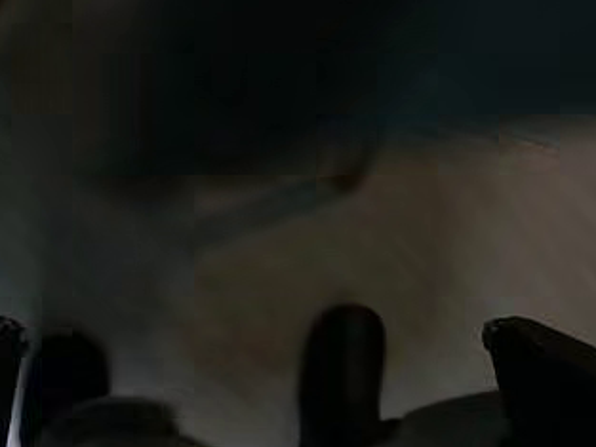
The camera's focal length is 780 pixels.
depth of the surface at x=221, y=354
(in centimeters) Somewhere near 60.8 cm.
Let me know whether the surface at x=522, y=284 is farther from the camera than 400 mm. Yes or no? yes
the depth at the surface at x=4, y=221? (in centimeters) Estimated at 56.6 cm.
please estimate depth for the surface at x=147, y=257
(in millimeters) Maybe 597 mm.
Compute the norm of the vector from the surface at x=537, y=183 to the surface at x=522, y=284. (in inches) ~3.6 in
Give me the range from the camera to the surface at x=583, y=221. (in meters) About 0.733 m.
